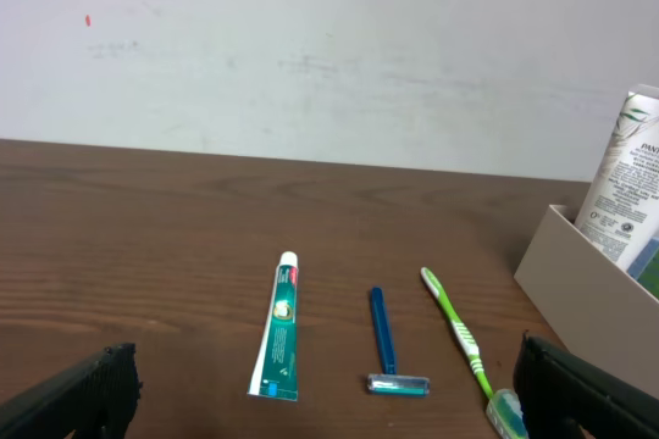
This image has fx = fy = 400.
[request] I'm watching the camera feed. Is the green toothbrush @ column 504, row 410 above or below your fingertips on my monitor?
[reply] The green toothbrush @ column 504, row 410 appears below the fingertips in the picture.
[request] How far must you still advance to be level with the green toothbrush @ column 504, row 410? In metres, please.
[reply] The green toothbrush @ column 504, row 410 is 0.11 metres ahead.
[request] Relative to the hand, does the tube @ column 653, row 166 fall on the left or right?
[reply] Confirmed: right.
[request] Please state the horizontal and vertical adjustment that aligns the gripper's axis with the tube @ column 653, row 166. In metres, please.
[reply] Move the gripper 0.25 metres to the right and 0.02 metres down.
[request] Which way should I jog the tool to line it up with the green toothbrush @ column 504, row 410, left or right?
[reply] My answer: right.
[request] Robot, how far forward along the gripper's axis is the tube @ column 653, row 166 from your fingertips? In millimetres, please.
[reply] 215 millimetres along the approach axis.
